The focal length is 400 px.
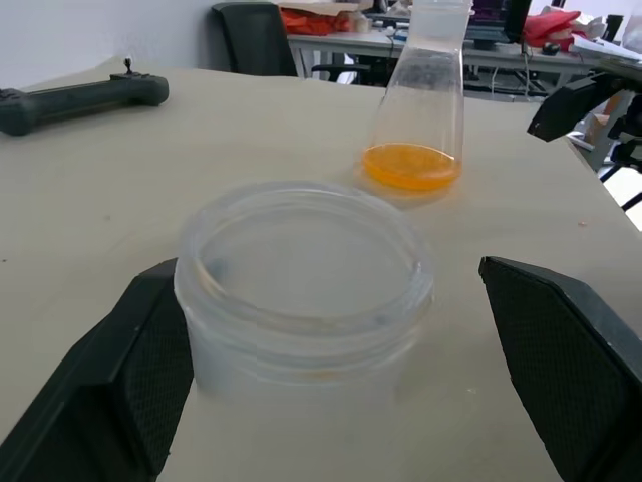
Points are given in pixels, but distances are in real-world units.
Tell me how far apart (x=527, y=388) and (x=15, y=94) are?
584 mm

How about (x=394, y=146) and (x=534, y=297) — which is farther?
(x=394, y=146)

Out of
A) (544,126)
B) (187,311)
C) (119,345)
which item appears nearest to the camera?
(119,345)

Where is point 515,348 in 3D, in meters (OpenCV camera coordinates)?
(0.042, 0.023, 0.084)

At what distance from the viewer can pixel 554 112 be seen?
213 mm

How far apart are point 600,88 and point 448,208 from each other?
0.490 feet

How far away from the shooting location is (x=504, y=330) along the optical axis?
90 millimetres

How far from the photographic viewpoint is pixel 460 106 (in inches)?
14.27

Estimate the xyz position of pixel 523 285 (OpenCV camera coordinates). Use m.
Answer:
(0.043, 0.009, 0.082)

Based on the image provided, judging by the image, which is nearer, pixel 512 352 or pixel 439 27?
pixel 512 352

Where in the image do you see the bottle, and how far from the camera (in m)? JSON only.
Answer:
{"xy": [420, 110], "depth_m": 0.355}

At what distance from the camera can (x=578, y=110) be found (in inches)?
8.69

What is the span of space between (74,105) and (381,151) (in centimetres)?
39.3

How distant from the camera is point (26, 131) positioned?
0.455 metres

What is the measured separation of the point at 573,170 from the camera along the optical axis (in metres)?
0.440

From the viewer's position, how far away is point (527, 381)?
7.8cm

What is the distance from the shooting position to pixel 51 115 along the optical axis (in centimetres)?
47.6

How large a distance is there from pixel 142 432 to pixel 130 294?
23mm
